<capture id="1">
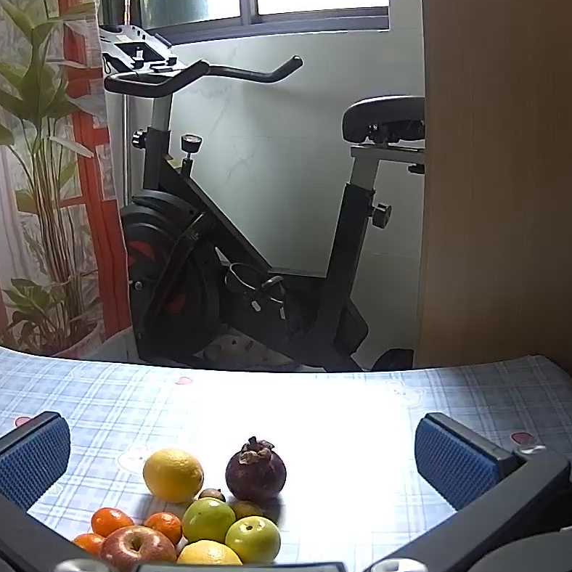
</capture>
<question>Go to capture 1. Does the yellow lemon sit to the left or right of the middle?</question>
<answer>left</answer>
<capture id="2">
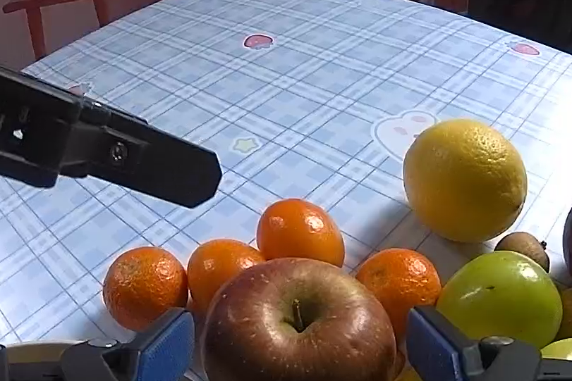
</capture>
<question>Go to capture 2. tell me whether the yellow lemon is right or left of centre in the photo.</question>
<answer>right</answer>
